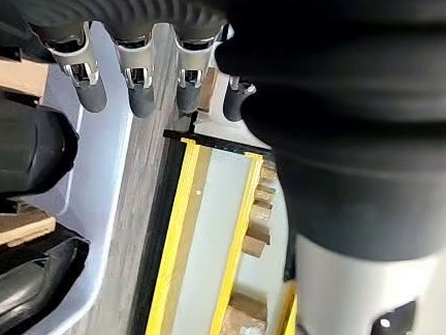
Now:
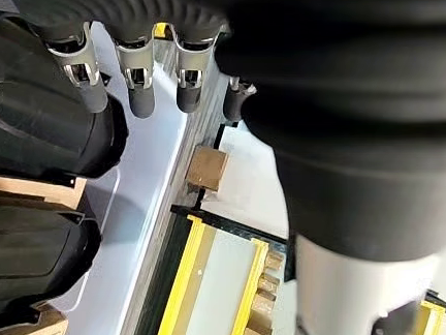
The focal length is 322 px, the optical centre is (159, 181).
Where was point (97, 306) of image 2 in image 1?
[86, 208]
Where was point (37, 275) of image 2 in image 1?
[11, 172]
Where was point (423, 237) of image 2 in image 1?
on the gripper
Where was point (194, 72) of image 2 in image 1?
on the gripper
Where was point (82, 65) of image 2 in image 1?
on the gripper
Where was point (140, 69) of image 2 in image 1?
on the gripper
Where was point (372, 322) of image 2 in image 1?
on the gripper
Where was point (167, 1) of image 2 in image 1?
on the gripper
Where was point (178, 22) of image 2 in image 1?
on the gripper
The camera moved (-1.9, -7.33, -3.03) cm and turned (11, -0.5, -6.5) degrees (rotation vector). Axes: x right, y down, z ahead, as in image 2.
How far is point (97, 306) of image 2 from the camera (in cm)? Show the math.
In image 1: (86, 208)
Lens distortion: small
Corrected for the turn = (86, 208) rotated by (-11, 0.5, 6.5) degrees = (80, 263)
Disparity in y = 263 − 306 = -43 px
Pixels from centre = 263 − 181 = 82 px
Depth = (focal length × move down − pixels from centre × move ahead) / disparity = (322 × (-7.33) − 82 × (-3.03)) / (-43) = (-2360.26 − (-248.46)) / (-43) = -2111.8 / (-43) = 49.1 cm
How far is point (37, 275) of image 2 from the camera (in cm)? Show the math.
In image 1: (11, 172)
Lens distortion: small
Corrected for the turn = (11, 172) rotated by (-11, 0.5, 6.5) degrees = (12, 217)
Disparity in y = 217 − 275 = -58 px
Pixels from centre = 217 − 181 = 36 px
Depth = (focal length × move down − pixels from centre × move ahead) / disparity = (322 × (-7.33) − 36 × (-3.03)) / (-58) = (-2360.26 − (-109.08)) / (-58) = -2251.18 / (-58) = 38.8 cm
